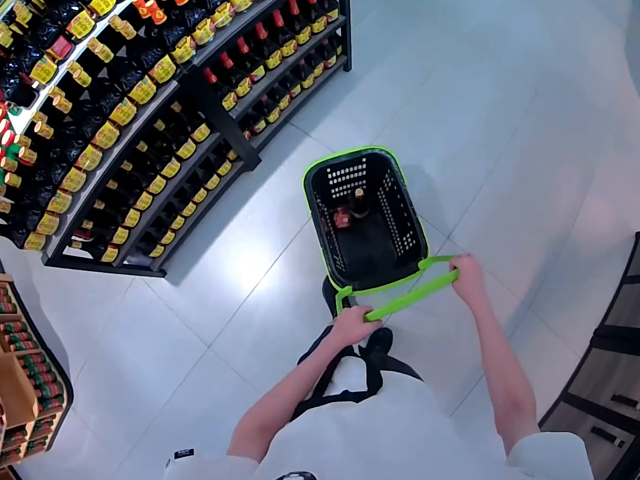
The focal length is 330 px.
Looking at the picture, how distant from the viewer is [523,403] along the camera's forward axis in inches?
15.42

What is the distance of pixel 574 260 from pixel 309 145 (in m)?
1.735

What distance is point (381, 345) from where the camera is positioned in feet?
4.984

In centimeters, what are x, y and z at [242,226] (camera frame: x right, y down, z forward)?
(-39.5, -7.1, 166.3)

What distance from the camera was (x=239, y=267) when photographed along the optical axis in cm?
162.3

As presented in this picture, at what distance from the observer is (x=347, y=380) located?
0.546 meters

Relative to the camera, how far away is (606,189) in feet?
4.603

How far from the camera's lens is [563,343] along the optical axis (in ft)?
4.950

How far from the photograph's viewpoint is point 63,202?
0.810 meters

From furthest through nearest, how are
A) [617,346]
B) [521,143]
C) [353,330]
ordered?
1. [521,143]
2. [617,346]
3. [353,330]

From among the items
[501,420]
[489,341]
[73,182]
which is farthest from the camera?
[73,182]

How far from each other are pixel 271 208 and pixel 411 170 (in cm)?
85.5

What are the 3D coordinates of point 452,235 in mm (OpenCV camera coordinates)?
(676, -24, 1596)

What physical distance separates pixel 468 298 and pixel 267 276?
117.1 cm

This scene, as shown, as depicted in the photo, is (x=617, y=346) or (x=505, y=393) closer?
(x=505, y=393)

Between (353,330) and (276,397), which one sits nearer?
(276,397)

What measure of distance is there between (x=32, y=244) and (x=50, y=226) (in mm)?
110

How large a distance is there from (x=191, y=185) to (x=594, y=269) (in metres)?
2.321

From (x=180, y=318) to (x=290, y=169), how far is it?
1.002 meters

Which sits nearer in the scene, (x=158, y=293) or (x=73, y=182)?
(x=73, y=182)

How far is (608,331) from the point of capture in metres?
1.342

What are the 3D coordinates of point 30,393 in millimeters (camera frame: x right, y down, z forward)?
(-1823, 959, 1285)

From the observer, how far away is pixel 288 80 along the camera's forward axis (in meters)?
1.481
